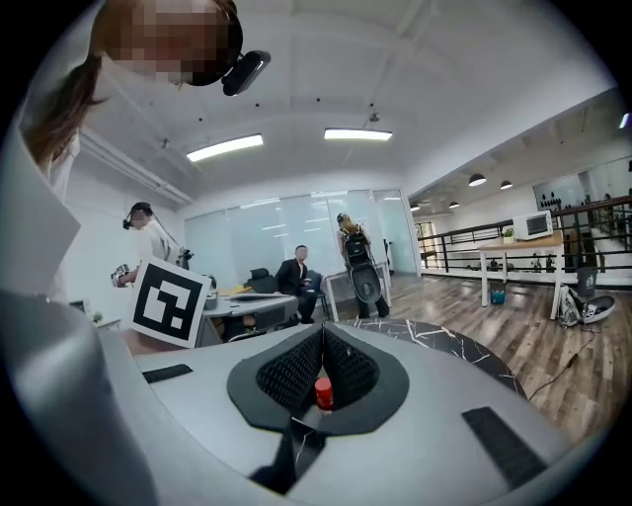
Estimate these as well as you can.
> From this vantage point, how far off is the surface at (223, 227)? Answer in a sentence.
The range from the camera to the surface at (223, 227) is 110.5 inches.
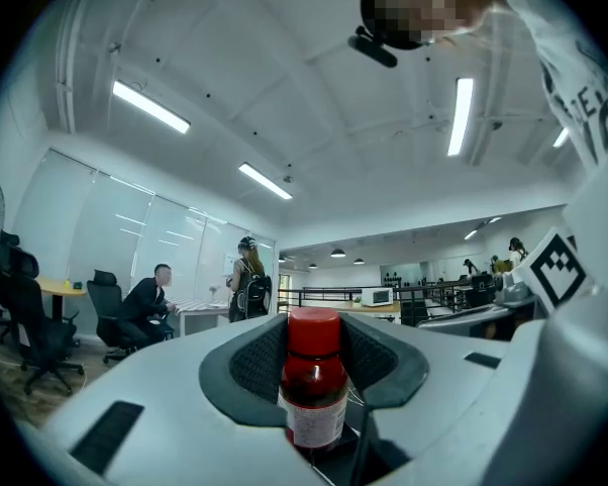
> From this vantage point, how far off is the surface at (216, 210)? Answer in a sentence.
The range from the camera to the surface at (216, 210) is 116.9 inches.
